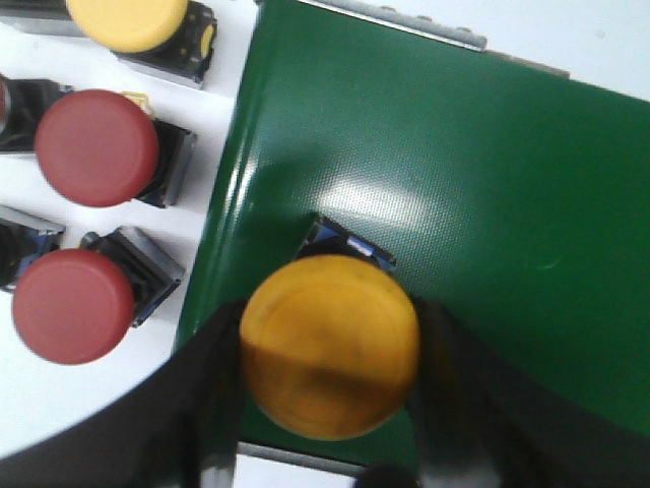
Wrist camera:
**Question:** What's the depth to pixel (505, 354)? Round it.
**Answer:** approx. 19 centimetres

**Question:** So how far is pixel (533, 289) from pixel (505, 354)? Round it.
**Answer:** approx. 3 centimetres

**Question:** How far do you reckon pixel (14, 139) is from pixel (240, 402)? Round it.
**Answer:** approx. 14 centimetres

